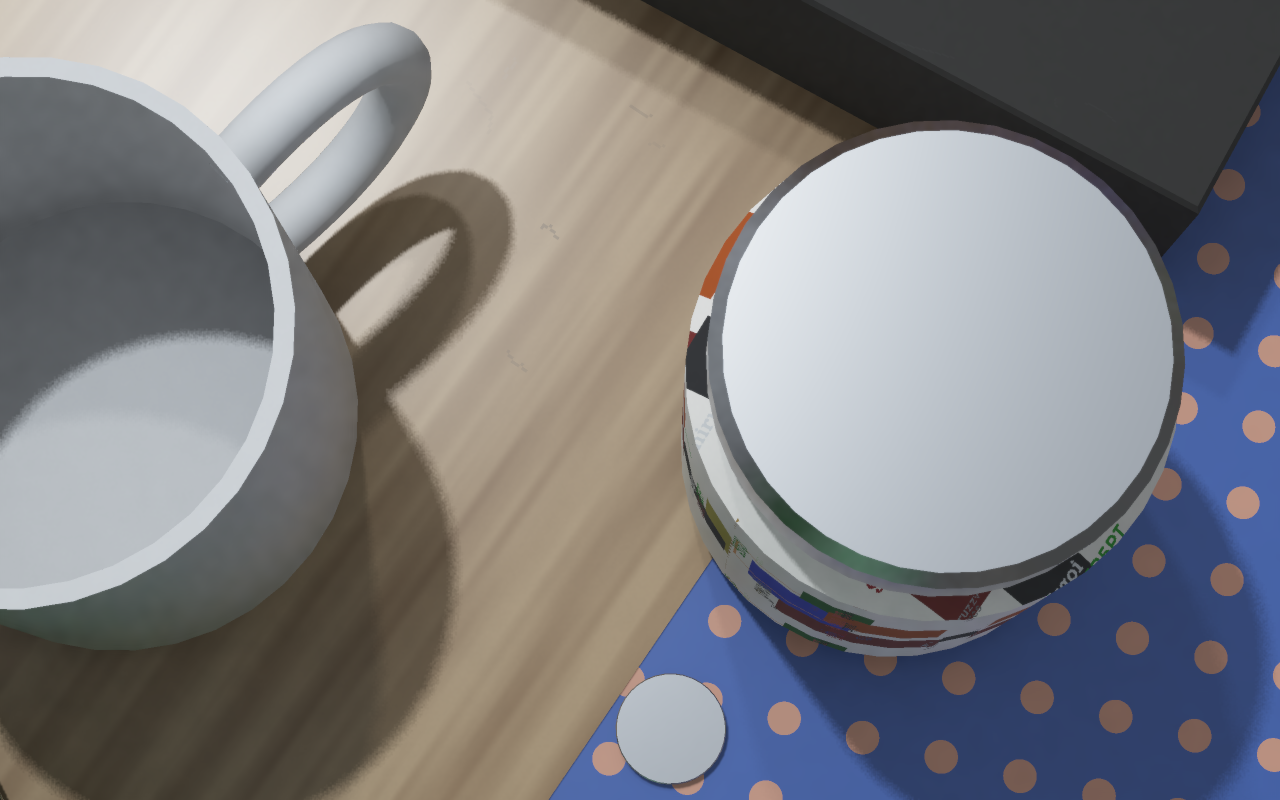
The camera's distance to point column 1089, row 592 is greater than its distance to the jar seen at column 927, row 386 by 0.095 m.
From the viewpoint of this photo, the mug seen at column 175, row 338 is 0.457 m away.
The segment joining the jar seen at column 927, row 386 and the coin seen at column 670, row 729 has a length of 0.112 m.
